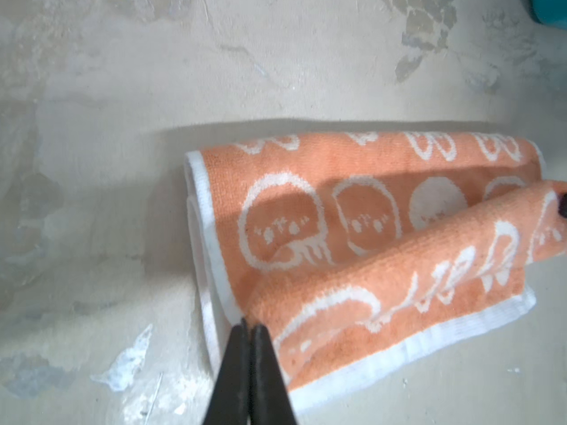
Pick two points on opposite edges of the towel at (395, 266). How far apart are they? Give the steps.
True size ≈ 13.2 cm
Opposite edges: (374, 132), (410, 361)
Size in pixels = √((410 − 374)² + (361 − 132)²) = 232 px
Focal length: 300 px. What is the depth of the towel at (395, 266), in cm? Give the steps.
Distance from the camera = focal length × true size ÷ size in pixels = 300 × 13.2 ÷ 232 = 17.1 cm
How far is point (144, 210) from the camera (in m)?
0.149
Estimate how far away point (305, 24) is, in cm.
19.3
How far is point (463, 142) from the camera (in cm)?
20.1
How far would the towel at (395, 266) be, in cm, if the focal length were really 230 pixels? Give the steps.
Distance from the camera = focal length × true size ÷ size in pixels = 230 × 13.2 ÷ 232 = 13.1 cm
